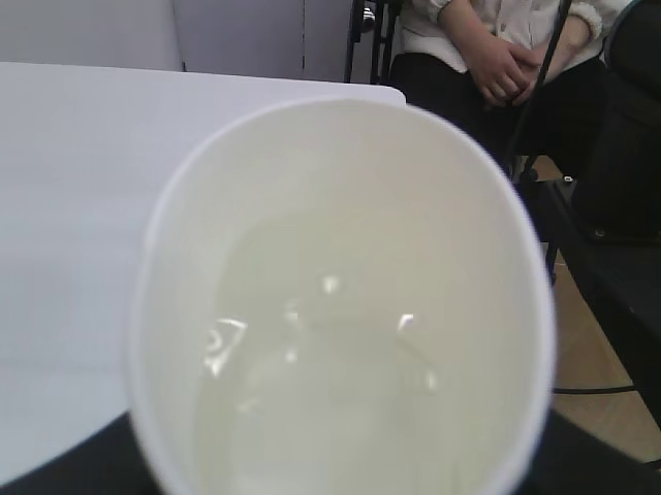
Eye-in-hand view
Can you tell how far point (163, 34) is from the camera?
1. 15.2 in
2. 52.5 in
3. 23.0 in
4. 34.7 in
2
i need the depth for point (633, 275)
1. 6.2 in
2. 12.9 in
2
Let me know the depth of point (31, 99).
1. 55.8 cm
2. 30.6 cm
1
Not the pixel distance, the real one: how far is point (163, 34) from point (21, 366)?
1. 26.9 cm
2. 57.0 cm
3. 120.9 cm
3
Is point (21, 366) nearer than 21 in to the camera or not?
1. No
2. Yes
2
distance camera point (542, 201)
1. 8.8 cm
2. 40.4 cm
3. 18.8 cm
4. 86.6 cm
2
